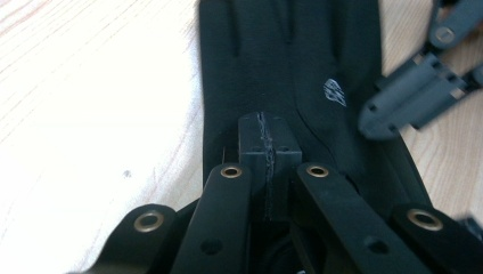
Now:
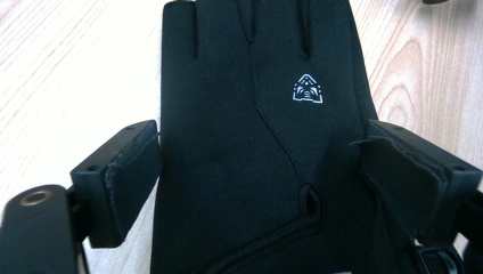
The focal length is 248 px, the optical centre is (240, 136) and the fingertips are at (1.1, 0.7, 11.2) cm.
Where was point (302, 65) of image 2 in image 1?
[333, 70]
